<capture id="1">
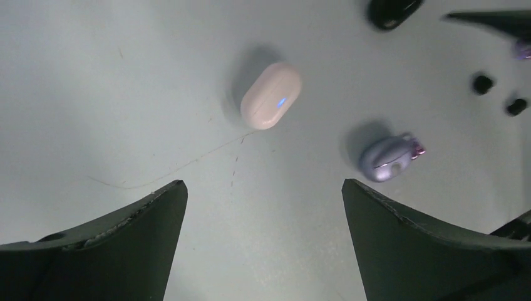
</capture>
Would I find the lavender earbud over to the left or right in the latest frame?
right

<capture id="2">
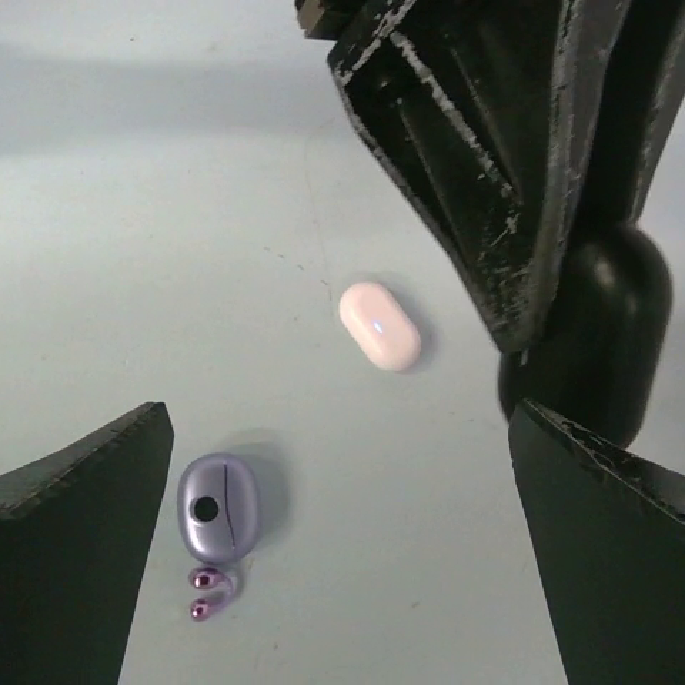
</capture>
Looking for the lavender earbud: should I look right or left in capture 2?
left

